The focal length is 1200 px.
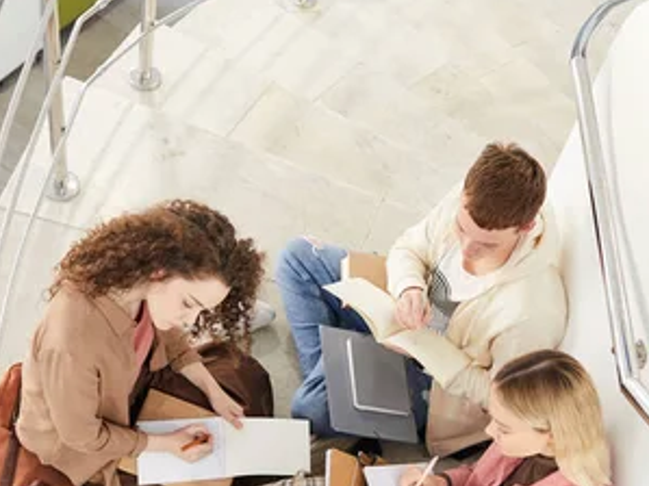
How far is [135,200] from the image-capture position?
12.6 feet

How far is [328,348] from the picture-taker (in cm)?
341

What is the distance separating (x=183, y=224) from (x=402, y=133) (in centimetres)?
186

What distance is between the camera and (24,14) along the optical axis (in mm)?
5591

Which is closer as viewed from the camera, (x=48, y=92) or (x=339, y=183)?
(x=48, y=92)

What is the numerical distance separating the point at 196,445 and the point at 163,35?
6.18 ft

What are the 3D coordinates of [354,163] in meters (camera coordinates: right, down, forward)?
(0.11, -0.28, 4.26)

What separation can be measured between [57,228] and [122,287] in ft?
3.27

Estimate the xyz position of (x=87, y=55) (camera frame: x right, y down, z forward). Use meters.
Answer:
(-1.11, -0.88, 5.88)

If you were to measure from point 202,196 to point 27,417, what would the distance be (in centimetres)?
119

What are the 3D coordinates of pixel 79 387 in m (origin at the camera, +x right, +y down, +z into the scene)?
(-0.56, 0.33, 2.81)

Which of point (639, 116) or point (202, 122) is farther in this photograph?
point (202, 122)

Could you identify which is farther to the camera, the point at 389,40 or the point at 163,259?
the point at 389,40

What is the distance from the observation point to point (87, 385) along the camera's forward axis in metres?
2.83

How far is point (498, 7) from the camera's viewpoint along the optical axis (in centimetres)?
525

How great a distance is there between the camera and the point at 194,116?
423cm

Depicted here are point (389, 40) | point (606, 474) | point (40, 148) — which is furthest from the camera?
point (389, 40)

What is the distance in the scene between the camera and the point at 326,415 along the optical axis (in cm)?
342

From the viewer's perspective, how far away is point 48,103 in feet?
11.0

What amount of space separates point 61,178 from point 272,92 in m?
0.95

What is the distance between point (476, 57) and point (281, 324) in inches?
66.8

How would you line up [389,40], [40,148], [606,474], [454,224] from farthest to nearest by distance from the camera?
[389,40], [40,148], [454,224], [606,474]

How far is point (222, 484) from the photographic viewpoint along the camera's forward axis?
10.3ft
